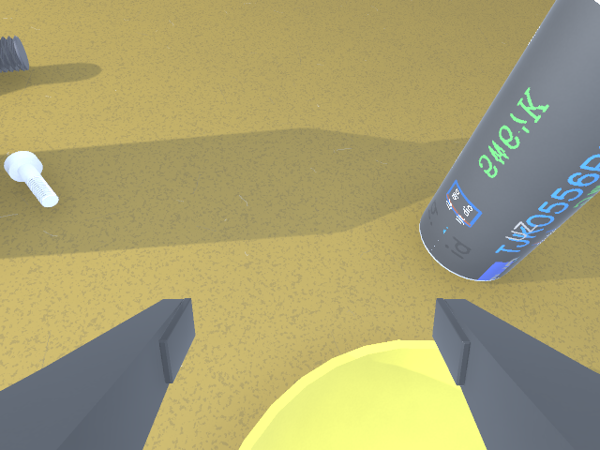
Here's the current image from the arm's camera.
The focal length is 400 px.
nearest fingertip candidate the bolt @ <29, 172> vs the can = can
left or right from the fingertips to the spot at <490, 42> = right
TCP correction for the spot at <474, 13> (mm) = 159 right, then 138 up
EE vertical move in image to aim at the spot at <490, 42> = up
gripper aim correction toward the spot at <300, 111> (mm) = 8 left, then 54 up
